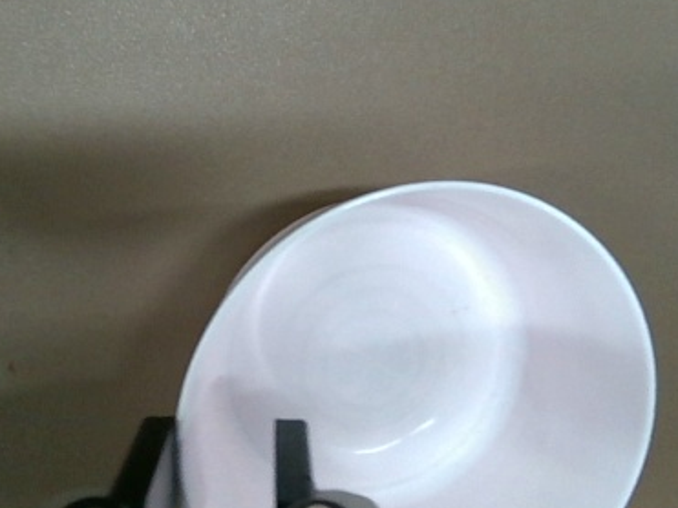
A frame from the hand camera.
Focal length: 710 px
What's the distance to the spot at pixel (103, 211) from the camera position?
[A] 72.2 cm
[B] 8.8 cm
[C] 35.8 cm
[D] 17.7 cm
D
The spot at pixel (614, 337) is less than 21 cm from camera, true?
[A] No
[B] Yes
B
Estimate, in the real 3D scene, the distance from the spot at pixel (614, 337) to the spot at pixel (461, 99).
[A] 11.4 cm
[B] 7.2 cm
B
